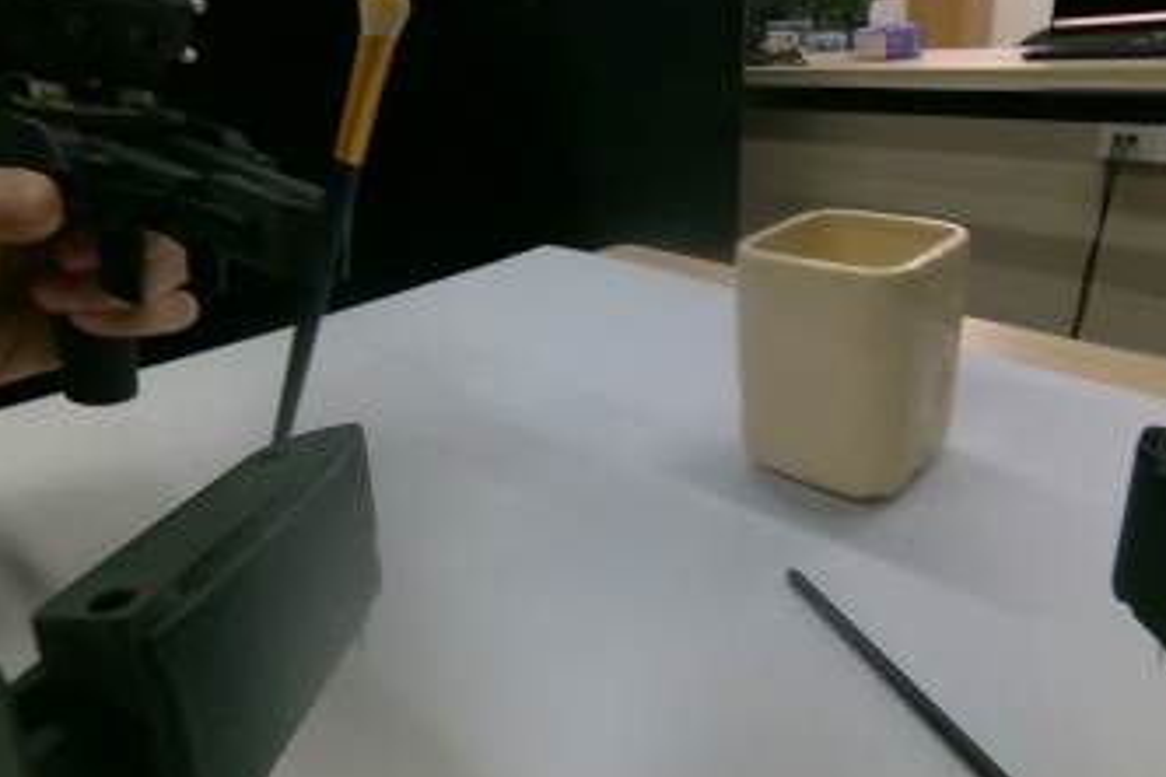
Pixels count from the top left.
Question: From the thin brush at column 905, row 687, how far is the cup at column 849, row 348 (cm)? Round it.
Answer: 13 cm

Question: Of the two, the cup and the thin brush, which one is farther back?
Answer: the cup

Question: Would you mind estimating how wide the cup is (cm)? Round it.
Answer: 9 cm

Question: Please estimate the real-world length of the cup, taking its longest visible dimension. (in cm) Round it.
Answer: 14 cm

